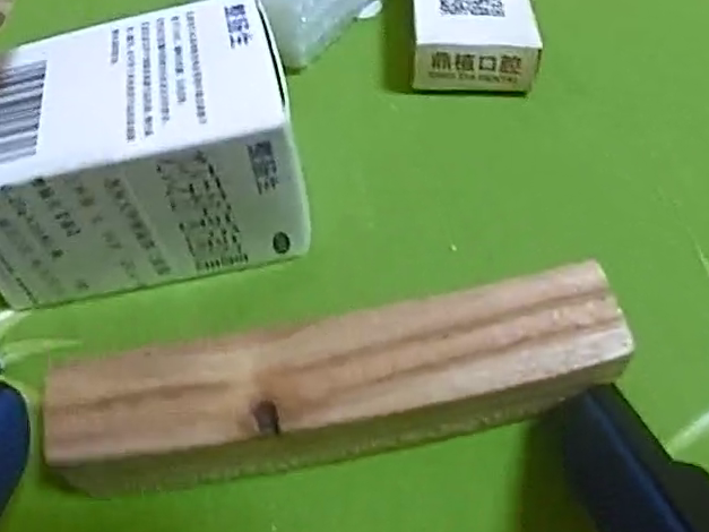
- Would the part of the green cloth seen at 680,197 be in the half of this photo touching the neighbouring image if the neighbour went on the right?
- Yes.
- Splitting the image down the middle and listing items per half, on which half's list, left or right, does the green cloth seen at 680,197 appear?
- Right.
